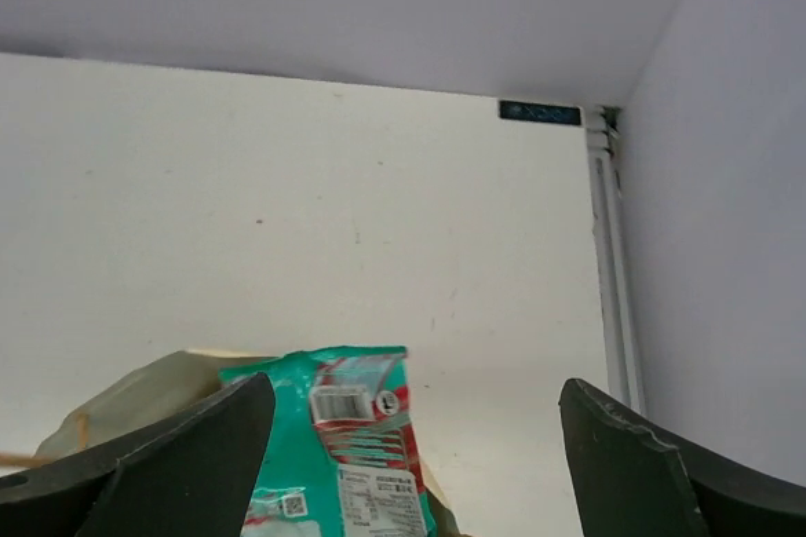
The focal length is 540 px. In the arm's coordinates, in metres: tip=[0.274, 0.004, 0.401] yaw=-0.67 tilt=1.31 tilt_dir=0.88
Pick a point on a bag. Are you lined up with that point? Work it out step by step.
Bag: pixel (167, 386)
Where the gripper would land, going straight down: (410, 460)
Gap right in the image ≈ -0.128 m
Gap up in the image ≈ 0.041 m
Image right, in the arm's axes = (cos(yaw), sin(yaw)) = (cos(-0.67), sin(-0.67)) = (0.784, -0.621)
Image up, in the arm's axes = (-sin(yaw), cos(yaw)) = (0.621, 0.784)
Move = gap right · image right + gap up · image up = -0.128 · (0.784, -0.621) + 0.041 · (0.621, 0.784) = (-0.075, 0.112) m
Target = tip + move = (0.274, 0.004) + (-0.075, 0.112) = (0.199, 0.116) m
Distance to move = √((-0.075)² + 0.112²) = 0.135 m
Lined up (within 0.02 m)? 0.135 ≥ 0.02, so no
